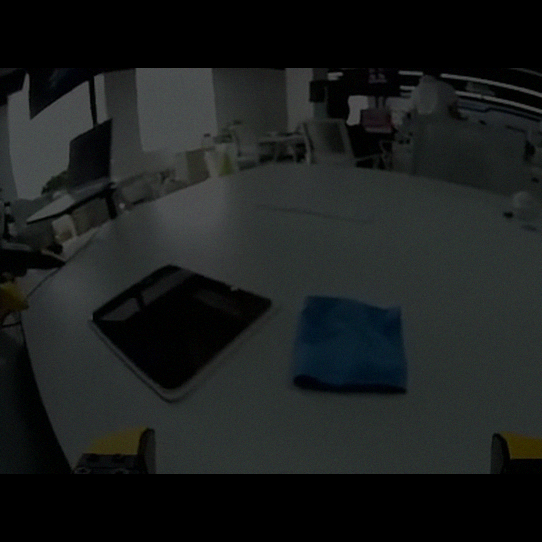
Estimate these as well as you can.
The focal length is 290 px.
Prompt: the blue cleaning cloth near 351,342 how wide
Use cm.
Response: about 10.1 cm

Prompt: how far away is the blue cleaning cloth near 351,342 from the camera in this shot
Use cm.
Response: about 26.3 cm

